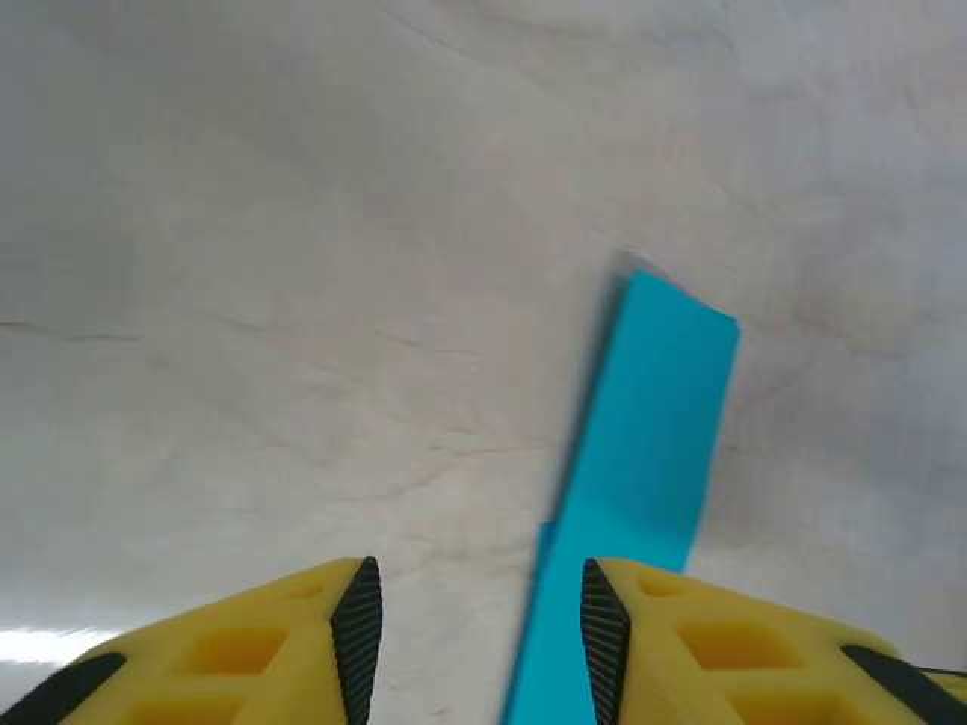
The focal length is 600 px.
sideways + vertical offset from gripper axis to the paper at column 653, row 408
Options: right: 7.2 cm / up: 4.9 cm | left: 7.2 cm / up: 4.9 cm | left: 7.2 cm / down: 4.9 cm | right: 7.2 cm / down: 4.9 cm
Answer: right: 7.2 cm / down: 4.9 cm
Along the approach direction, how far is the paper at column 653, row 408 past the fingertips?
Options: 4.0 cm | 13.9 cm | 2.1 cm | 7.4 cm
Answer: 13.9 cm
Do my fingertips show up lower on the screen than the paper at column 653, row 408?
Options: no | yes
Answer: yes
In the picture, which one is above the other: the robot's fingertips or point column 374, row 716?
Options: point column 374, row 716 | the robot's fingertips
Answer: the robot's fingertips
